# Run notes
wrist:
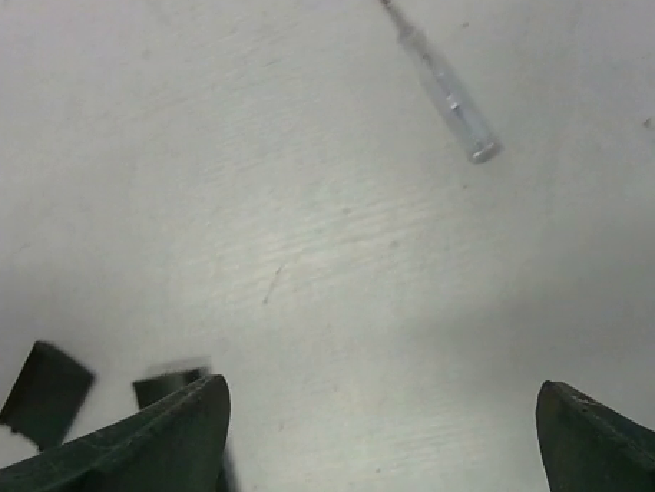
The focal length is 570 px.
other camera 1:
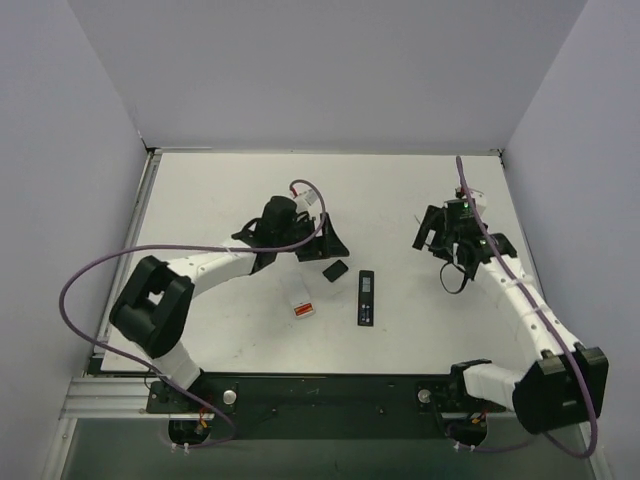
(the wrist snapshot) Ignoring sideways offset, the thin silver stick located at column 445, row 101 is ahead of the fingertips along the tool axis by 6.8 in.
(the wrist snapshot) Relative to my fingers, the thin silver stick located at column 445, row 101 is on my right.
